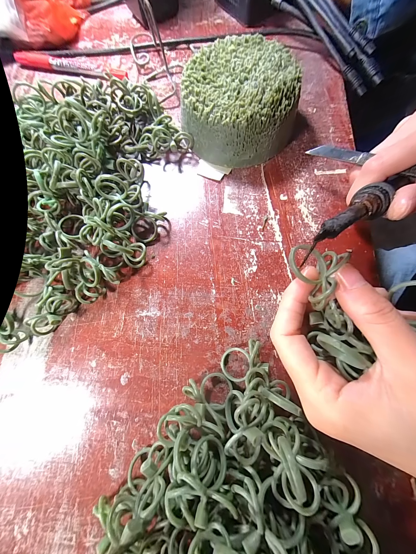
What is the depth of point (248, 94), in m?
0.161
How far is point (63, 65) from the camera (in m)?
0.229
